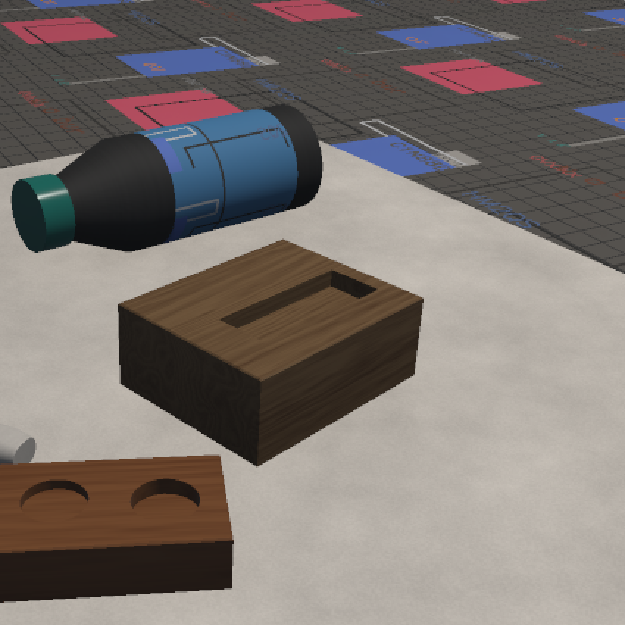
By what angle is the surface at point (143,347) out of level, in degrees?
90 deg
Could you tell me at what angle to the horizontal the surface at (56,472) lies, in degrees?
1 deg
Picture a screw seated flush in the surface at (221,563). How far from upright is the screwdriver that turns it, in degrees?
90 deg
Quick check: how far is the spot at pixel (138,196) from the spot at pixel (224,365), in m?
0.13 m
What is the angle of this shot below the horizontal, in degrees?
28 deg
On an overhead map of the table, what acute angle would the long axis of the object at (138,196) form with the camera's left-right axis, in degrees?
40 deg
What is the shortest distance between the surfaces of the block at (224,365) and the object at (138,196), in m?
0.06 m
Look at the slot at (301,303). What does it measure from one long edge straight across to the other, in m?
0.02 m
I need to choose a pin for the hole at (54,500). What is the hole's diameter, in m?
0.02 m
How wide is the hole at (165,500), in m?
0.02 m
